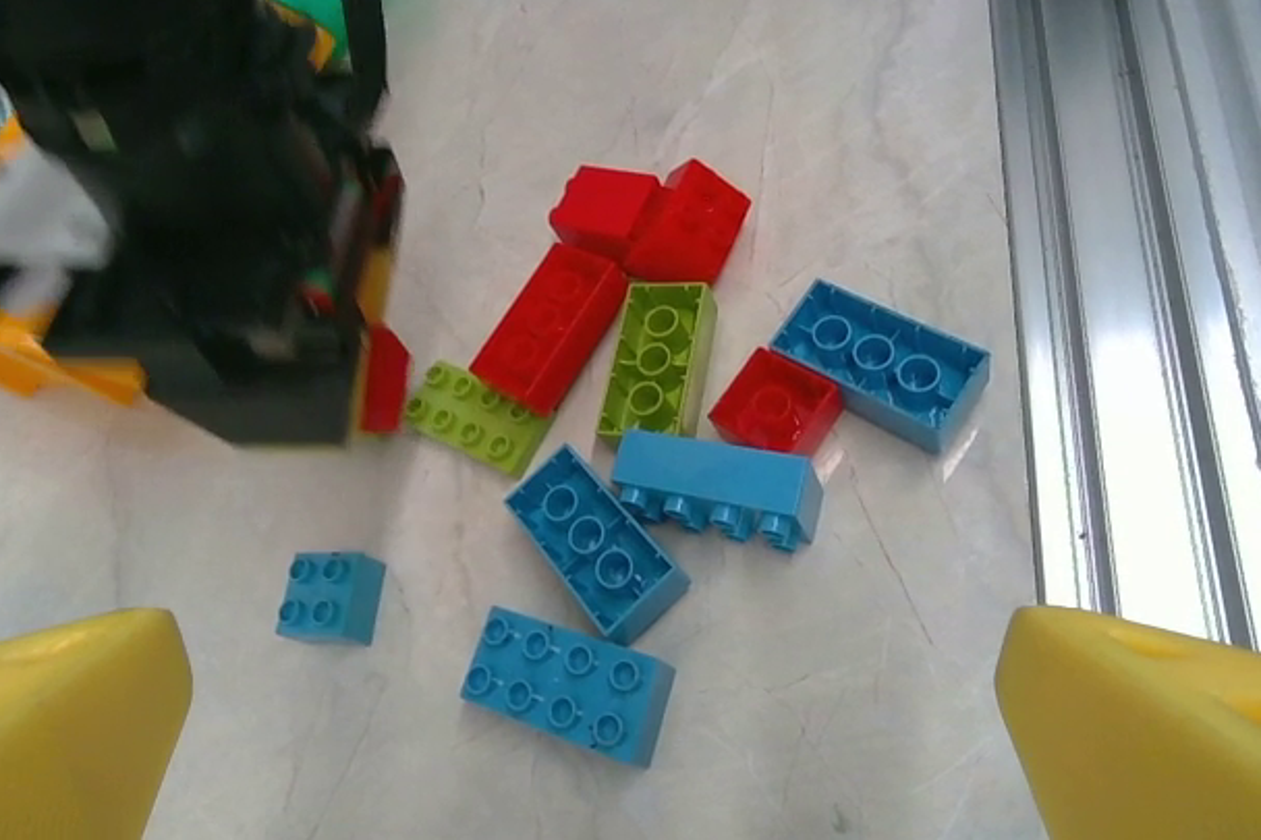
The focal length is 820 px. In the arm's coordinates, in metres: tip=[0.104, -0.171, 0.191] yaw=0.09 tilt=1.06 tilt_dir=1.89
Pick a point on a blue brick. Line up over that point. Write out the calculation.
Blue brick: at (552, 679)
Spot straight below the gripper: (827, 770)
Offset right in the picture ≈ -0.079 m
Offset up in the picture ≈ 0.028 m
Picture right, in the arm's axes = (cos(yaw), sin(yaw)) = (cos(0.09), sin(0.09)) = (0.996, 0.090)
Picture up, in the arm's axes = (-sin(yaw), cos(yaw)) = (-0.090, 0.996)
Move = offset right · picture right + offset up · picture up = -0.079 · (0.996, 0.090) + 0.028 · (-0.090, 0.996) = (-0.081, 0.021) m
Goal = tip + move = (0.104, -0.171) + (-0.081, 0.021) = (0.023, -0.150) m
Length of the move = √((-0.081)² + 0.021²) = 0.084 m
Lined up already (within 0.02 m)? 0.084 ≥ 0.02, so no
